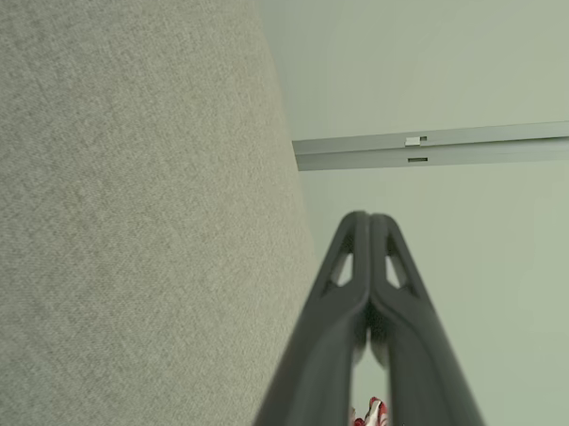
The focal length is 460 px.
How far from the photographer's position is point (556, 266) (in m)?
0.852

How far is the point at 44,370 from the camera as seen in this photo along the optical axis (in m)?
0.165

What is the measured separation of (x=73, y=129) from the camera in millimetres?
174

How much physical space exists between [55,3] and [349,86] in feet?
1.938

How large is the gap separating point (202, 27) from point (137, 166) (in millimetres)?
99

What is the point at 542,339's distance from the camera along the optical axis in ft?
3.200

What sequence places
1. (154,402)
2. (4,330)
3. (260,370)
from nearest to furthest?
(4,330) < (154,402) < (260,370)

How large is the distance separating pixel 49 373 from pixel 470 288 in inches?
35.42

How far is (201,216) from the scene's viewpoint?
0.252 m

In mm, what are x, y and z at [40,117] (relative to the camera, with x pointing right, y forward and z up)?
(-79, 161, 32)

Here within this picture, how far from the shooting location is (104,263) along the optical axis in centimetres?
18.8

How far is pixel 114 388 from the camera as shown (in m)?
0.194

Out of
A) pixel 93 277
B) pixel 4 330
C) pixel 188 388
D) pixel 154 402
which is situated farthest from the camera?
pixel 188 388

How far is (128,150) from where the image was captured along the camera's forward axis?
0.656ft

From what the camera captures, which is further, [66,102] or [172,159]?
[172,159]

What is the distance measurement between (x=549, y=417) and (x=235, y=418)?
1.197 meters

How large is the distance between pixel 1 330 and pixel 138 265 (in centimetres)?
6.3

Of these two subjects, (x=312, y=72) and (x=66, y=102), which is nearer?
(x=66, y=102)

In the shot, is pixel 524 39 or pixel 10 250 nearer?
pixel 10 250

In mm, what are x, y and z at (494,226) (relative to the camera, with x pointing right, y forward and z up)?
(400, 824, -25)

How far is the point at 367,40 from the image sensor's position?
0.665m

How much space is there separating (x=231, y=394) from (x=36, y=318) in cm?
14.8

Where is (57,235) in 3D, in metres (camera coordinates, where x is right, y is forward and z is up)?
(-0.076, 0.168, -0.008)
